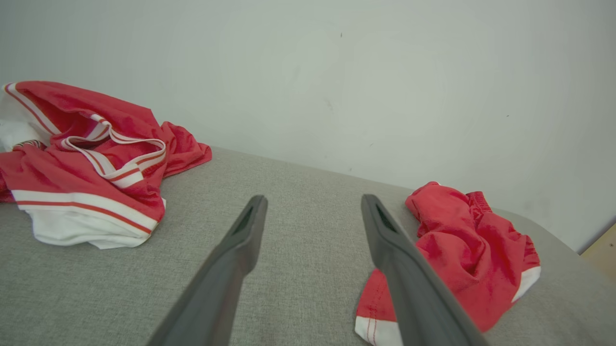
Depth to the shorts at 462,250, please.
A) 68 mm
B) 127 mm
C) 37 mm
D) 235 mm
D
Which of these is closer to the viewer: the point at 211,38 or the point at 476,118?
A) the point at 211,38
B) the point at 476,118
A
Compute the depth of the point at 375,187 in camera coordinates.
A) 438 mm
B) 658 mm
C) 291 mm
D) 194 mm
A
